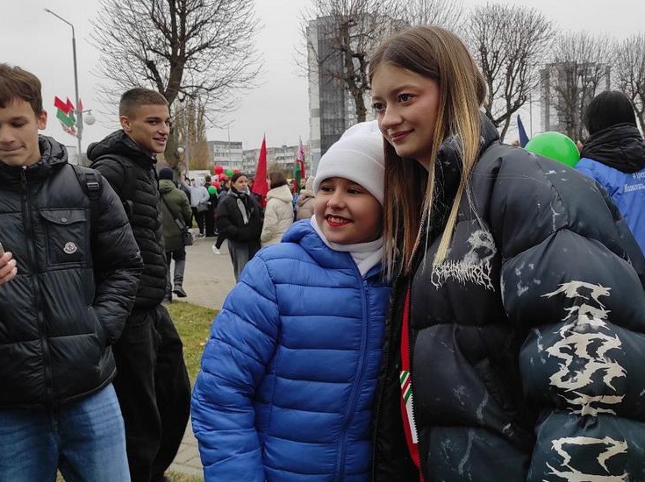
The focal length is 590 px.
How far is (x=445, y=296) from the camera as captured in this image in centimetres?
130

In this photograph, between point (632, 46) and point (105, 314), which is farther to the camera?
point (632, 46)

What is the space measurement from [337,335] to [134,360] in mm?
1823

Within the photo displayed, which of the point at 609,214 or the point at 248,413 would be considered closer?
the point at 609,214

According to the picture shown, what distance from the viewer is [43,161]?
7.70ft

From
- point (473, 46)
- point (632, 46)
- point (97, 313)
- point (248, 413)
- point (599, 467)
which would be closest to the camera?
point (599, 467)

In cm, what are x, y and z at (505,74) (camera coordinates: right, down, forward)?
(1049, -952, 3362)

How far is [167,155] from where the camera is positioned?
857 inches

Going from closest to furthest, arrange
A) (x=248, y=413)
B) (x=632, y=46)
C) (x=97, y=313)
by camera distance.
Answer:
(x=248, y=413) < (x=97, y=313) < (x=632, y=46)

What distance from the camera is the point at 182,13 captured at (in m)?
20.7

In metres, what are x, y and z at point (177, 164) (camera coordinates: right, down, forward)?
(-5.52, -2.94, 22.55)

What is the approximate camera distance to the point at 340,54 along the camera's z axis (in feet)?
78.6

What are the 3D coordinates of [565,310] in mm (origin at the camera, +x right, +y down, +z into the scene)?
(452, 129, 1110)

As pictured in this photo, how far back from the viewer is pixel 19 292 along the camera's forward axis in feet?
7.24

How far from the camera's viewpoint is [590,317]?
109 centimetres

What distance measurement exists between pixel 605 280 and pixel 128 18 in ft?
73.1

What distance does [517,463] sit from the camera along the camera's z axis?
1.23 metres

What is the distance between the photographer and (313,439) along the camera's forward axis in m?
1.66

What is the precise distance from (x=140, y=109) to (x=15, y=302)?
1.49 meters

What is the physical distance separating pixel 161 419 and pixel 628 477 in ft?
9.38

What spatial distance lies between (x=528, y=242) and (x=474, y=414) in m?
0.38

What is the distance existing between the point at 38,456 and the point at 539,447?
1.98m
